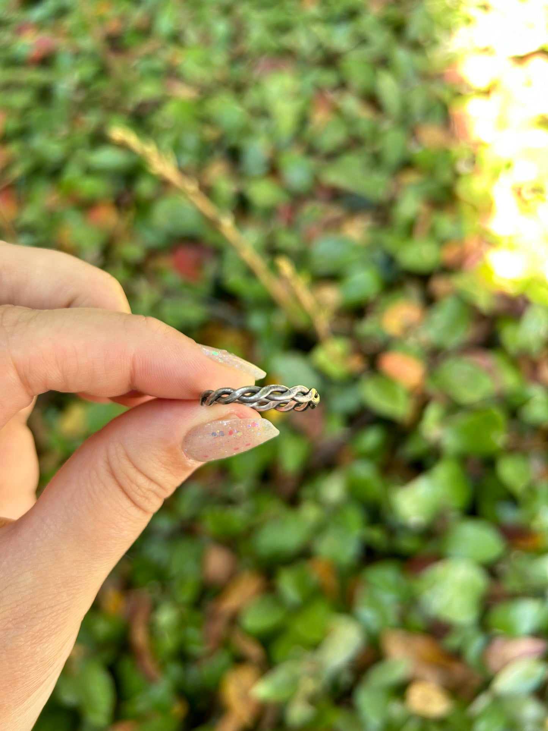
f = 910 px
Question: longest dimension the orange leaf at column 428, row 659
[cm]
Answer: Maybe 5.4cm.

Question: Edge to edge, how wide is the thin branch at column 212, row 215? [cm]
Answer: Close to 0.8cm.

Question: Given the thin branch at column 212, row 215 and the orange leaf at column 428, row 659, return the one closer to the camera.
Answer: That's the orange leaf.

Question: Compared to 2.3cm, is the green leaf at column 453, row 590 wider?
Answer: yes

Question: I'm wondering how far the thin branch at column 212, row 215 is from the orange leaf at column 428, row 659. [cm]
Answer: Roughly 27.3cm in a straight line.

